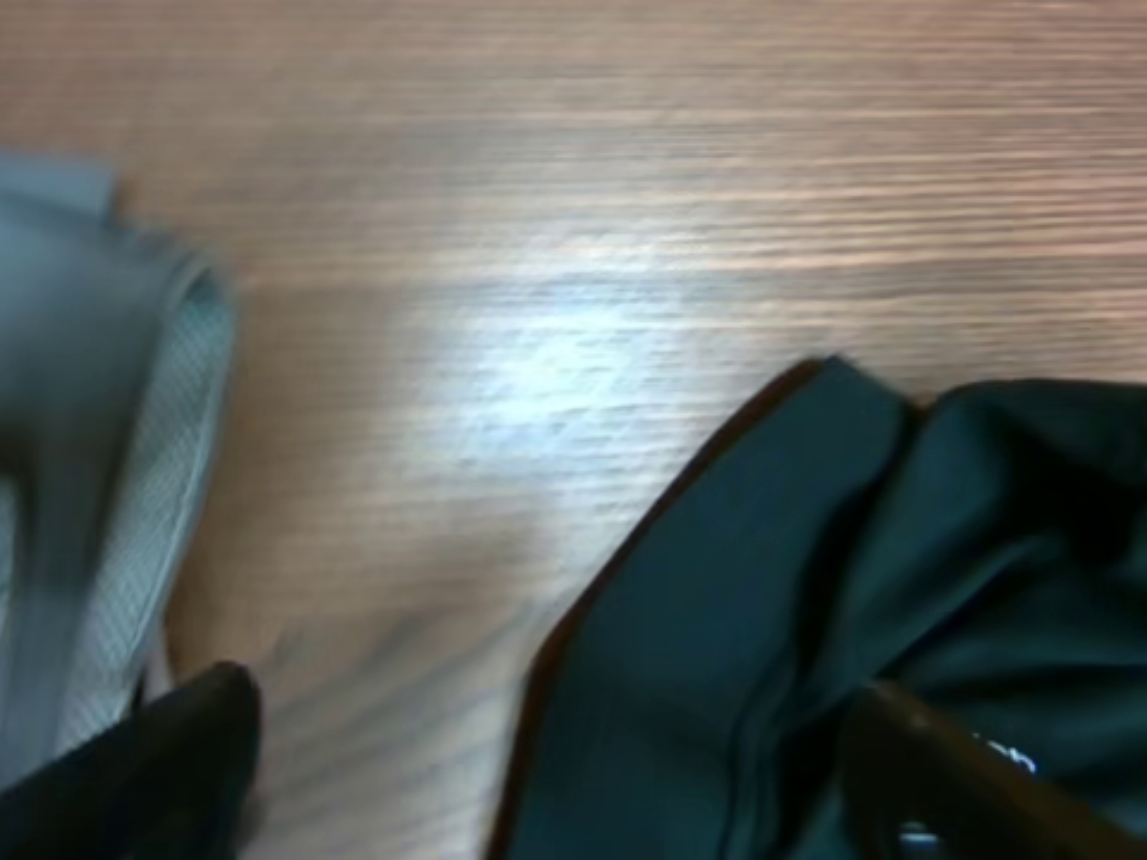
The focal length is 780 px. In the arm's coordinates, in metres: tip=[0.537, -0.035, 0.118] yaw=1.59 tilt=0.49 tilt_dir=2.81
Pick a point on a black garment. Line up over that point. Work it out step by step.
Black garment: at (1028, 548)
Spot straight below the gripper: (474, 553)
Offset right in the picture ~ 0.152 m
Offset up in the picture ~ 0.002 m
Picture right, in the arm's axes = (cos(yaw), sin(yaw)) = (cos(1.59), sin(1.59)) = (-0.019, 1.000)
Picture up, in the arm's axes = (-sin(yaw), cos(yaw)) = (-1.000, -0.019)
Move = offset right * picture right + offset up * picture up = 0.152 * (-0.019, 1.000) + 0.002 * (-1.000, -0.019) = (-0.005, 0.152) m
New position = tip + move = (0.537, -0.035) + (-0.005, 0.152) = (0.532, 0.117) m
Distance to move = sqrt((-0.005)**2 + 0.152**2) = 0.152 m
Lined up before moving (within 0.02 m)? 0.152 >= 0.02, so no
